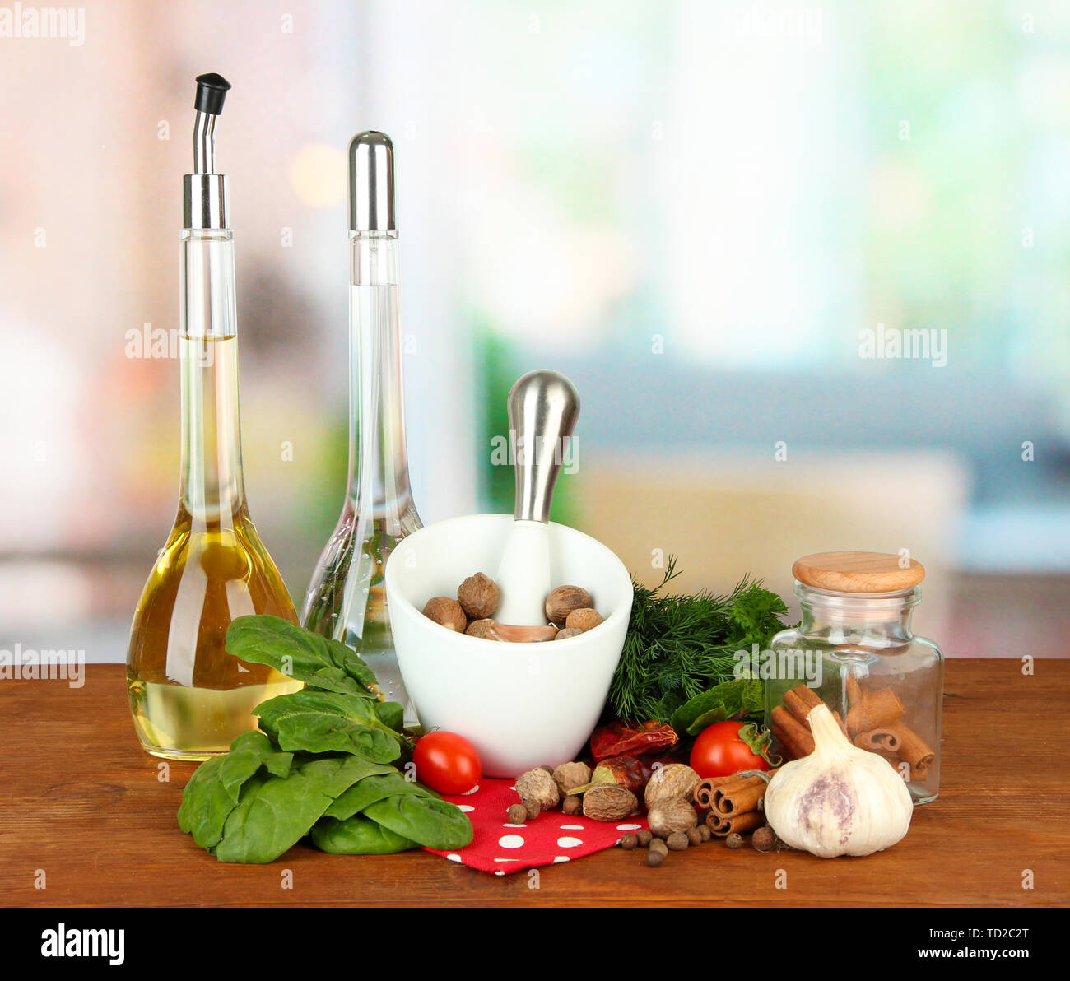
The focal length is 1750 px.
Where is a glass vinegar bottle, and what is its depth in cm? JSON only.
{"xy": [207, 514], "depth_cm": 77.0}
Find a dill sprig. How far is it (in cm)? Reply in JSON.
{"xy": [686, 643], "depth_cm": 79.4}
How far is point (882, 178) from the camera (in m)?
0.937
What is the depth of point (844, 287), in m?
0.942
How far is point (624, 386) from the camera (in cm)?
94.5
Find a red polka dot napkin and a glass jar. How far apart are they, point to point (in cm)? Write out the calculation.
Red polka dot napkin: pixel (528, 835), depth ≈ 67.3 cm
Glass jar: pixel (862, 663), depth ≈ 71.8 cm
Gap in the image plane ≈ 14.9 cm
Depth gap = 71.8 - 67.3 = 4.5 cm
Straight-line distance = √(gap in the image plane² + depth gap²) = √(14.9² + 4.5²) = 15.6 cm
